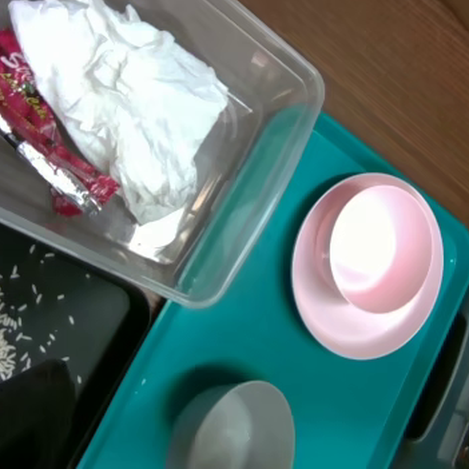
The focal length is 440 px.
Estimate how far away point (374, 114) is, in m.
0.45
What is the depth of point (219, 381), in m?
0.39
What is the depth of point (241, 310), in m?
0.40
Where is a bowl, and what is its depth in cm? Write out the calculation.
Position in the image: (234, 430)
Endpoints: (175, 424), (293, 424)
Span in pixels = 293 - 175 = 118 px
Actual span ≈ 10.0 cm
Depth = focal length × actual span / span in pixels = 440 × 10.0 / 118 = 37.3 cm
